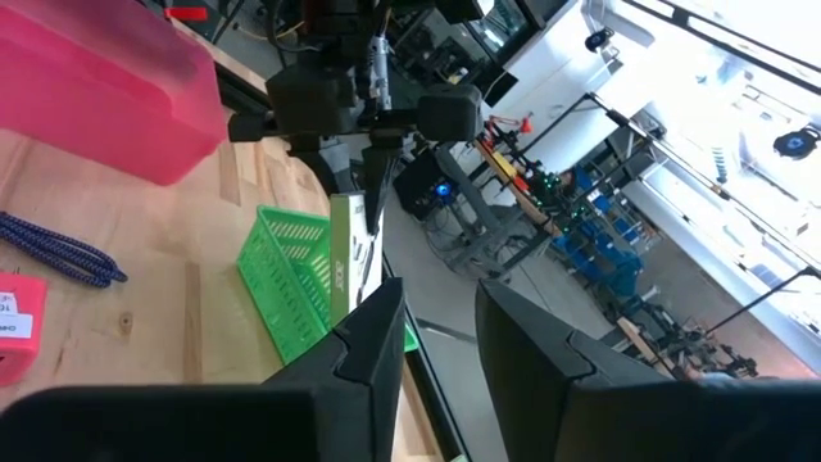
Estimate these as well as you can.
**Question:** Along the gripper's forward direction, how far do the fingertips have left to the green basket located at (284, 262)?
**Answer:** The green basket located at (284, 262): 7.9 in.

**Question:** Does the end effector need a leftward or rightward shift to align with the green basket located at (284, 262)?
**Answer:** I'd say left.

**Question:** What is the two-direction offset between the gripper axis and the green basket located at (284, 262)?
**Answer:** Move 4.2 in to the left and 3.3 in down.

